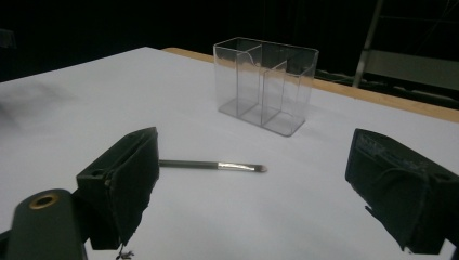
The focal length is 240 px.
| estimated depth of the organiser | 0.28 meters |
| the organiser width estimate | 0.13 meters |
